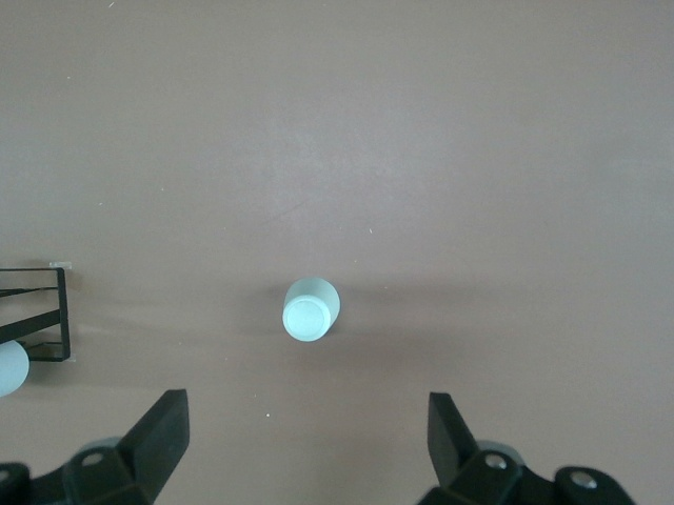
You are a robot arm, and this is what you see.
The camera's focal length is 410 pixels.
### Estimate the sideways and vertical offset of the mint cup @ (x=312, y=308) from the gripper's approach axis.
Left 0.7 inches, down 1.6 inches.

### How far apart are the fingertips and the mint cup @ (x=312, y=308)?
Roughly 12.3 inches.

